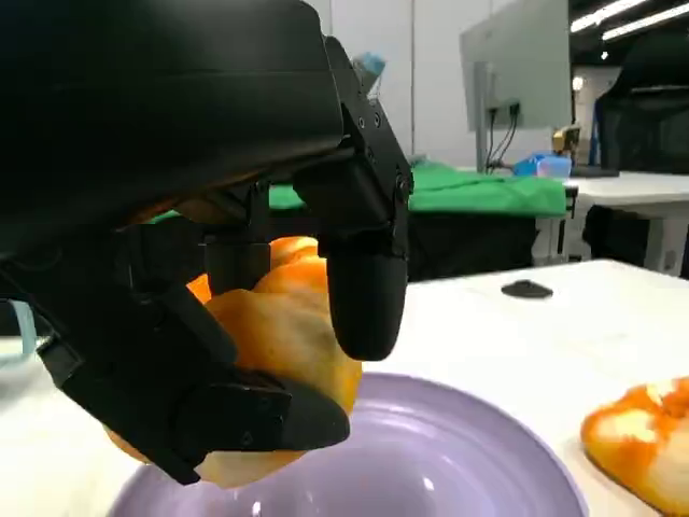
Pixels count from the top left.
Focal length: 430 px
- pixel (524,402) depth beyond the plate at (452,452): 2.2 inches
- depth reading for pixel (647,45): 60.7 inches
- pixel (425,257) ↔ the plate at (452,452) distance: 23.0 inches
